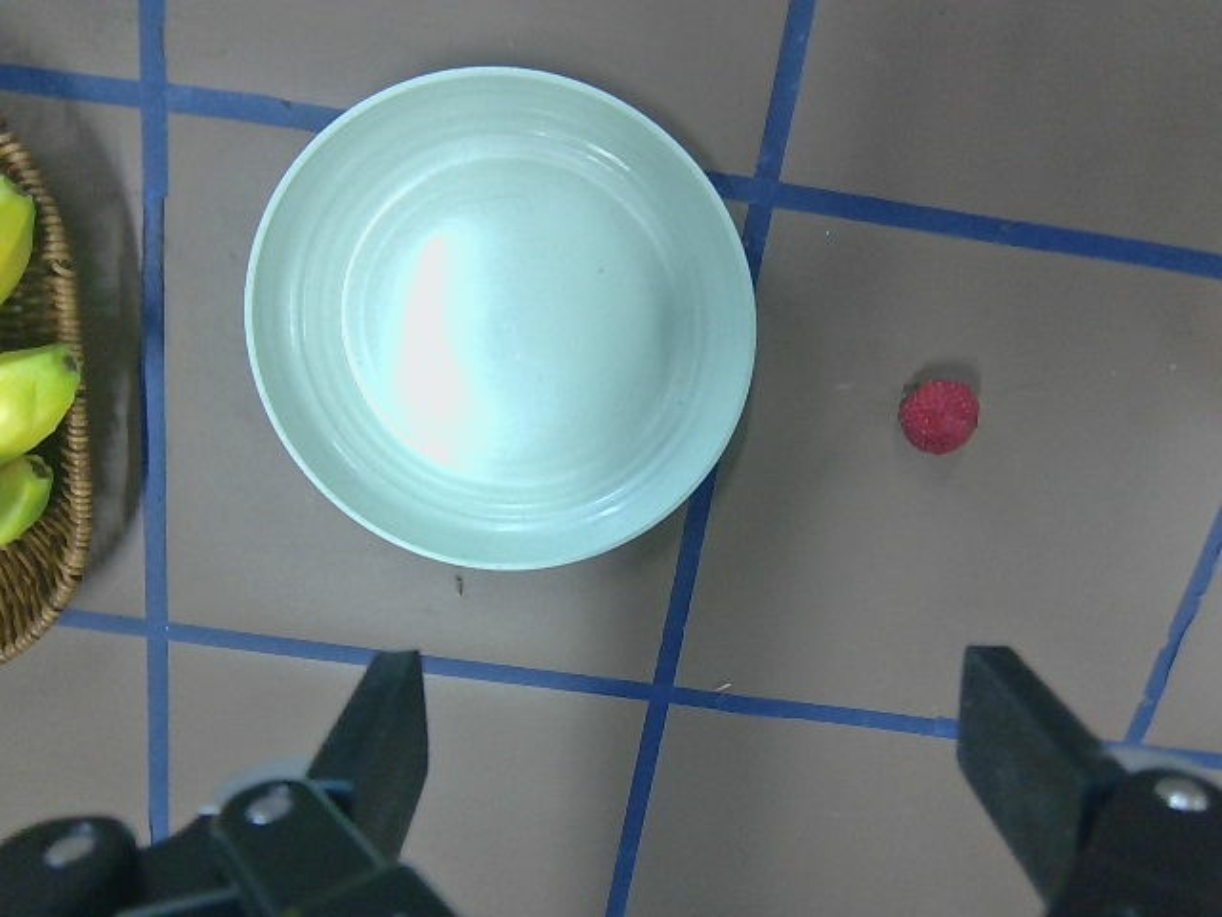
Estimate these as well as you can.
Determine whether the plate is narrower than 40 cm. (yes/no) Yes
